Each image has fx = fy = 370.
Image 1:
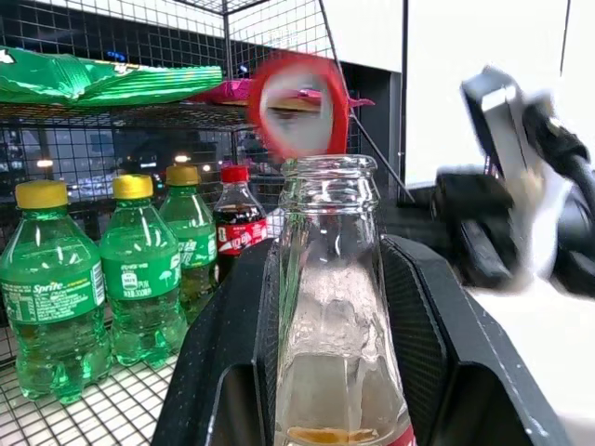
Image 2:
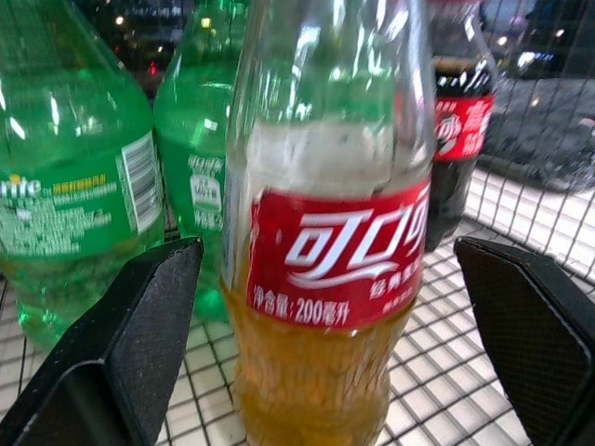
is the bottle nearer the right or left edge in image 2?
left
